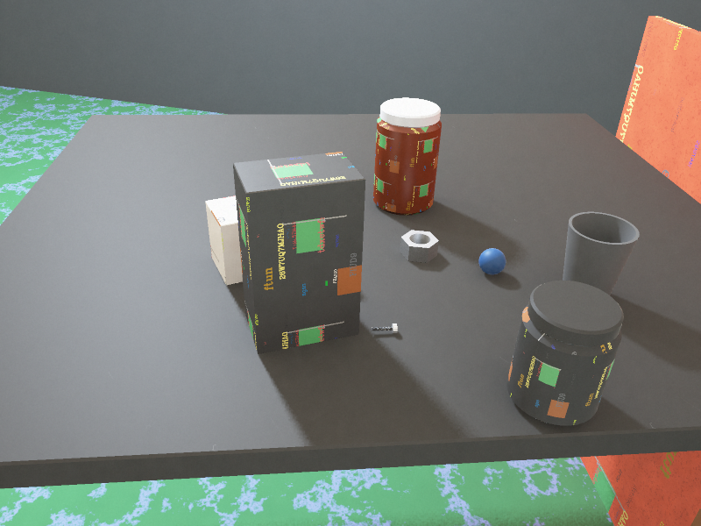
> What's the camera's distance to the jar at column 407, row 155? (in millimeters) Digits only.
747
> please estimate depth for pixel column 302, row 212
(in millimeters) Digits only.
495
> Which sits closer to the camera, the box at column 300, row 248 or pixel column 15, row 235, in this frame?
box at column 300, row 248
> Could you estimate how far the nut at column 419, row 246 is from the camera? (in millimeters) Digits only.
691
> Which one is closer up, pixel column 200, row 388 or the ball at column 492, row 261?
pixel column 200, row 388
